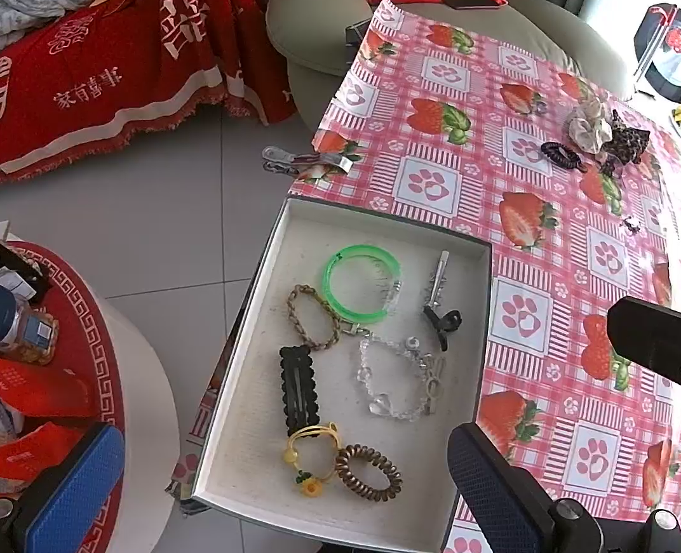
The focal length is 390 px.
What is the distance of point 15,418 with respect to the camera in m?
0.384

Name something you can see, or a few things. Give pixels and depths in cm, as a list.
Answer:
- tray (256, 317): 34.8 cm

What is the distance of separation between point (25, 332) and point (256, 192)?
2.435ft

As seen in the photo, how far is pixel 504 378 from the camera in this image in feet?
1.139

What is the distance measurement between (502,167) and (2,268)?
0.730 m

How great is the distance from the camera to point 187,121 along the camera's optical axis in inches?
45.79

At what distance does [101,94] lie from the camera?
0.860 m

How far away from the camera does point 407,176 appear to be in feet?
1.441

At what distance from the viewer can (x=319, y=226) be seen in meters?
0.393

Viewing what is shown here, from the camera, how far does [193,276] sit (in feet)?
3.121

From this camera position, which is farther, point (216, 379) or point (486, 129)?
point (486, 129)

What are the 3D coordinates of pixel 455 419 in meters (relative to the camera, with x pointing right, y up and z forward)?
(0.105, -0.123, 0.322)

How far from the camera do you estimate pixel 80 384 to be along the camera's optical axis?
0.473m

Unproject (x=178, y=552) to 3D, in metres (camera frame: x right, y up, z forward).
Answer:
(-0.353, -0.631, 0.677)

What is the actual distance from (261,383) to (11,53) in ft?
4.235

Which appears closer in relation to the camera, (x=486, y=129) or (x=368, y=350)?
(x=368, y=350)

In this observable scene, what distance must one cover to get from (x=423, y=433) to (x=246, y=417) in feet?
0.507

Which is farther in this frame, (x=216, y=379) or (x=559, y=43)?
(x=559, y=43)
